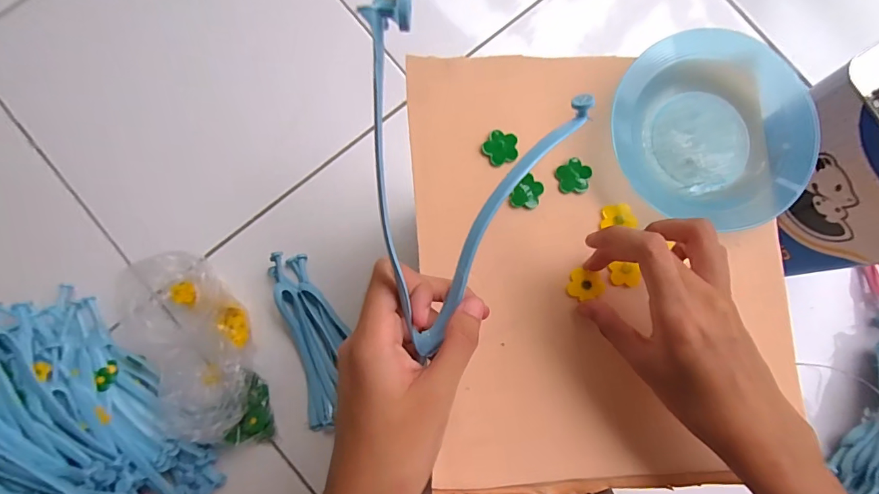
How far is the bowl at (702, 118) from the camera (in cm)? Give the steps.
Edge pixels: (610, 129), (819, 129)
True size ≈ 13.5 cm
Apparent size = 819 - 610 = 209 px
Focal length ≈ 440 px
Distance from the camera = focal length * true size / apparent size = 440 * 13.5 / 209 = 28.4 cm
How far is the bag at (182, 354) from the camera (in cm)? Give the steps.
Edge pixels: (132, 263), (231, 430)
True size ≈ 21.2 cm
Apparent size = sqrt((231 - 132)^2 + (430 - 263)^2) = 194 px
Distance from the camera = focal length * true size / apparent size = 440 * 21.2 / 194 = 48.1 cm
